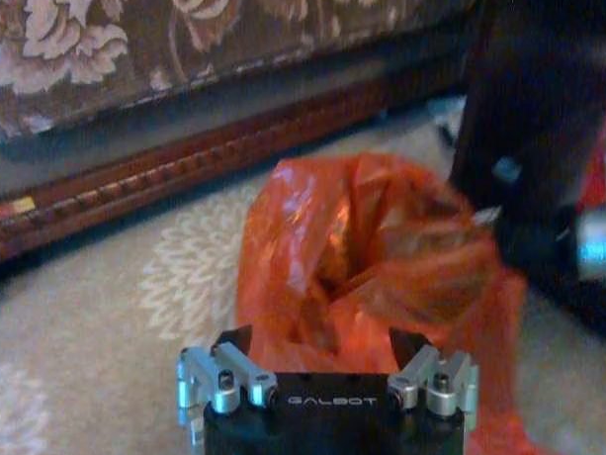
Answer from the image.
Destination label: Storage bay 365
How distant is the crinkly garbage bag located at (372,247) from the point at (131,220)? [centimeters]
Answer: 67cm
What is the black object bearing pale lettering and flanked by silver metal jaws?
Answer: It is a robotic gripper marked with the name GALBOT.
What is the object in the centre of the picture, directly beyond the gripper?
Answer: A plastic bag
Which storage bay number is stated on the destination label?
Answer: Storage bay 365
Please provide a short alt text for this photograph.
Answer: A robot gripper is positioned before an open orange plastic bag on a patterned carpet, near floral upholstery.
I wonder if the point at (512,95) is further away from the camera than the point at (530,395). True or false?
Answer: true
Find the depth of the crinkly garbage bag located at (372,247). [centimeters]
Answer: 37cm
How far is the point at (24,343) located from the point at (4,177)? [centimeters]
Answer: 23cm
